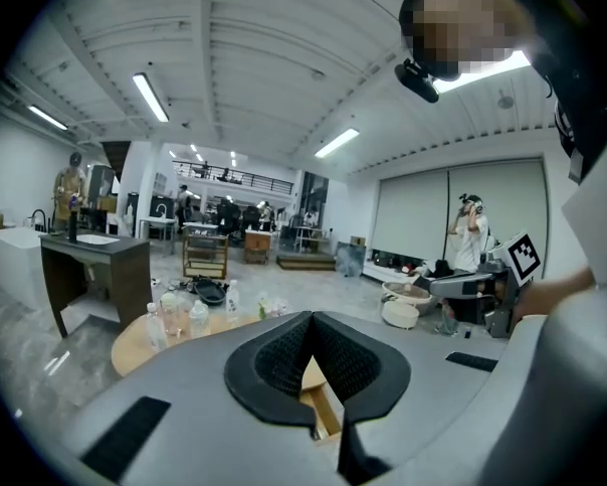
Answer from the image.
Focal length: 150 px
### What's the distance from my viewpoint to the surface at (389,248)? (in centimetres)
329.4 cm

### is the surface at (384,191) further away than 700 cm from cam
No

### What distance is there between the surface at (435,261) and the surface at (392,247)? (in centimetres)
109.2 cm

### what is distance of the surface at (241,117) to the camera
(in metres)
2.201 m

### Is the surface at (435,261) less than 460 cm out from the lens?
Yes

